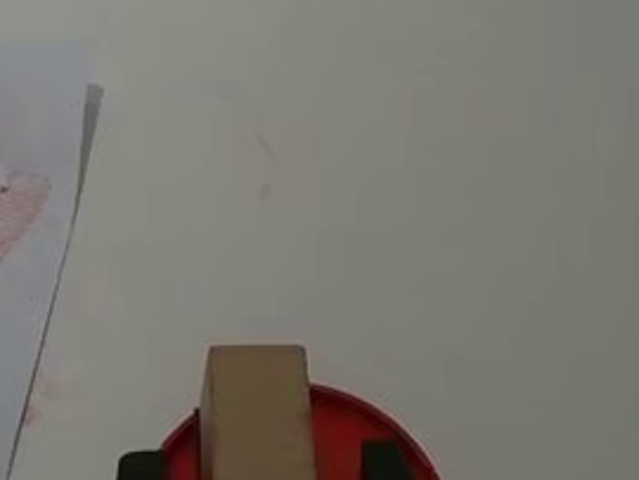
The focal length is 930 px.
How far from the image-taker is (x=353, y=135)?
0.27m

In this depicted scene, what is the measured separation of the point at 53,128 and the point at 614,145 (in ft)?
0.53

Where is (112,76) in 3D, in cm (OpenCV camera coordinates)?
(-5.9, -4.6, 26.0)

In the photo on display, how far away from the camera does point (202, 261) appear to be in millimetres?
236

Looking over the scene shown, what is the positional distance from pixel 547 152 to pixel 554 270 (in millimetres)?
39

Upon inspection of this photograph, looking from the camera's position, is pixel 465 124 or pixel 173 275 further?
pixel 465 124

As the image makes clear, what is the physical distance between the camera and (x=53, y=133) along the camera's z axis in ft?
0.81

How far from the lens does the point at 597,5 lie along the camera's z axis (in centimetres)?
31.1

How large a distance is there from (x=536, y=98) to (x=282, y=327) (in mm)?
111

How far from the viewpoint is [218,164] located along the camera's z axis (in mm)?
252

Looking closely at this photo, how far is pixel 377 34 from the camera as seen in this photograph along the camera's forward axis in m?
0.29

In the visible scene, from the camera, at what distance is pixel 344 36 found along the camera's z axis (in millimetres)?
284

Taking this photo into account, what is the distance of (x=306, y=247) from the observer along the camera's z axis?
0.24 m

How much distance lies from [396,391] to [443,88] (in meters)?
0.10

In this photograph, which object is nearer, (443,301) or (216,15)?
(443,301)

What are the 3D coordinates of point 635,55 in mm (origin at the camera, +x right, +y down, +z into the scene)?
(99, -58, 302)

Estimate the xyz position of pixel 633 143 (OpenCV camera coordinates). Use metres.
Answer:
(0.092, -0.029, 0.281)

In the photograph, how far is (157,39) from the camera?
0.27 meters

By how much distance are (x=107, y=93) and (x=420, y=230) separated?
0.09m

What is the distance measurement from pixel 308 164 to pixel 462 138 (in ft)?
0.15
